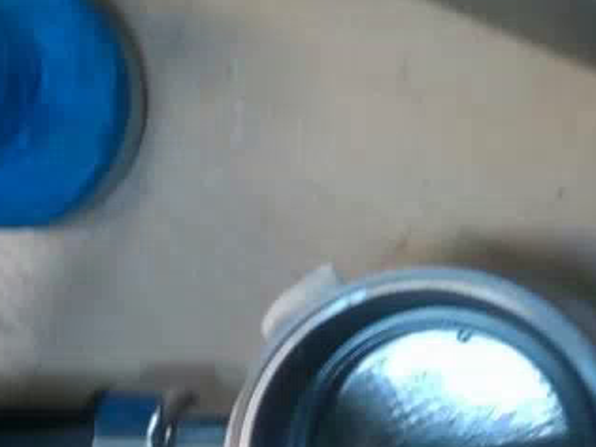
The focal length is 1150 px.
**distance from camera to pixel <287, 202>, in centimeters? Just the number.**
21.5

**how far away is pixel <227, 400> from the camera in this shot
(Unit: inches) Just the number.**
8.5

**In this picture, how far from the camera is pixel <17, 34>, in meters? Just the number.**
0.210

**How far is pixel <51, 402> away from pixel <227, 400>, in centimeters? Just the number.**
3.6

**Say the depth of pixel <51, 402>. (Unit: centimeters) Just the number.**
22.8

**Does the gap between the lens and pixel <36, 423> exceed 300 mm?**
No

